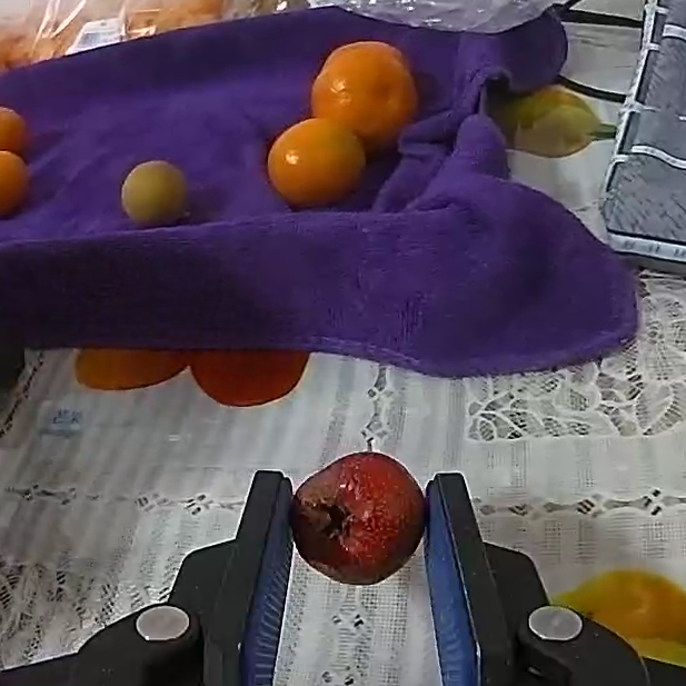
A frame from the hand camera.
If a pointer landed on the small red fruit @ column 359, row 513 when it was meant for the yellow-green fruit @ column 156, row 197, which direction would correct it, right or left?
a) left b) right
a
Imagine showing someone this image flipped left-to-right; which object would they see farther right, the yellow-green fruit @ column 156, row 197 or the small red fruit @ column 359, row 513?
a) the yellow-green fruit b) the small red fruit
a
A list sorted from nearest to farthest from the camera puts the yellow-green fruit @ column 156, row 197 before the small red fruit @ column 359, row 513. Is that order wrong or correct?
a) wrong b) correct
a
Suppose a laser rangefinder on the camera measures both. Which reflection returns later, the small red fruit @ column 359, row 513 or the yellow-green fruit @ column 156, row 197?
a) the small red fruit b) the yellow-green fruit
b
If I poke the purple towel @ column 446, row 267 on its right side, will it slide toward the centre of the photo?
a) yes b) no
a
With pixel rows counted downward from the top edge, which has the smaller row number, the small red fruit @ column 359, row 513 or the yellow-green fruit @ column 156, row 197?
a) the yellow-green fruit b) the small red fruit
a
